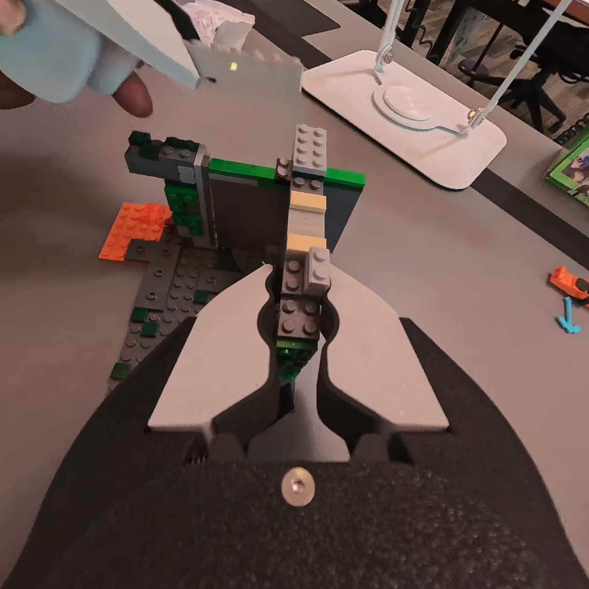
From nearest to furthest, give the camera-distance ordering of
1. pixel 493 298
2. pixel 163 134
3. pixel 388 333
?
pixel 388 333, pixel 493 298, pixel 163 134

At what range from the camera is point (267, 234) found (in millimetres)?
177

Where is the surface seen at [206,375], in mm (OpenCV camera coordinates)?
(-23, 21, 75)

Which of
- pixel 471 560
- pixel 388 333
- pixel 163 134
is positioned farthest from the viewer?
pixel 163 134

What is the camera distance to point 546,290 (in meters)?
0.239

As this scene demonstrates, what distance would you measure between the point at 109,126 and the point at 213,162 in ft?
0.558

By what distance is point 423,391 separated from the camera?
71 mm

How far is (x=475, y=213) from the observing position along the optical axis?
0.269m

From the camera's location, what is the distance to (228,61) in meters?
0.114

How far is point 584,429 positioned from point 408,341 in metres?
0.202

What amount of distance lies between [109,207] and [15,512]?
0.573ft

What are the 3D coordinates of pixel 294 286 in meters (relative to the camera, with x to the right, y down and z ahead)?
(0.000, -0.003, 0.107)

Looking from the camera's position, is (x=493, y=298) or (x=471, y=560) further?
(x=493, y=298)

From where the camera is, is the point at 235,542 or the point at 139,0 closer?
the point at 235,542

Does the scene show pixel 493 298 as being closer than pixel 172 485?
No

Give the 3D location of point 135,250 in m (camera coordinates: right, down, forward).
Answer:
(-0.103, -0.029, 0.185)

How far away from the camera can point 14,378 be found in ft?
0.486

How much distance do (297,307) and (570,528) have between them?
0.671 feet

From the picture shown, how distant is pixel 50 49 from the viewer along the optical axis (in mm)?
104

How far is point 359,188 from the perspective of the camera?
0.150 meters

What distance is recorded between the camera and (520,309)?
0.736 ft

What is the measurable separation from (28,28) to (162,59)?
0.047 m

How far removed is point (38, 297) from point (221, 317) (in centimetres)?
14.5
